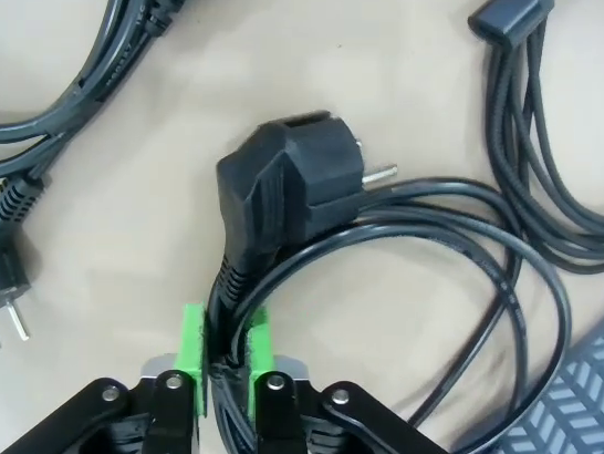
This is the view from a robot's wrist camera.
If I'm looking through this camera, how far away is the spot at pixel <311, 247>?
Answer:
12.9 cm
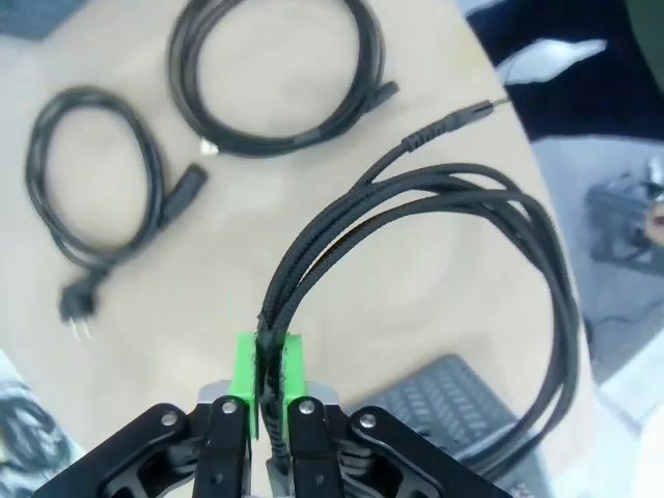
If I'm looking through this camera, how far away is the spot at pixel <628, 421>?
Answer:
117.1 cm
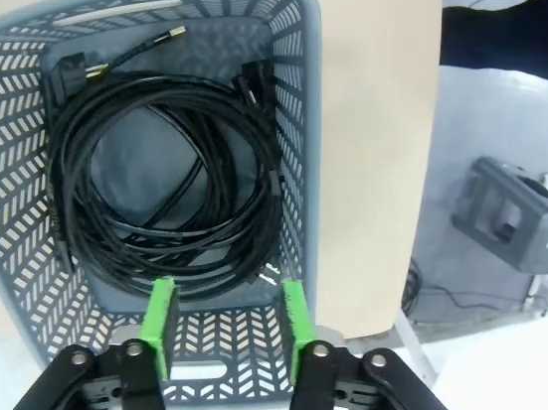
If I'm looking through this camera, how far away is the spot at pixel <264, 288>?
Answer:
35.9 cm
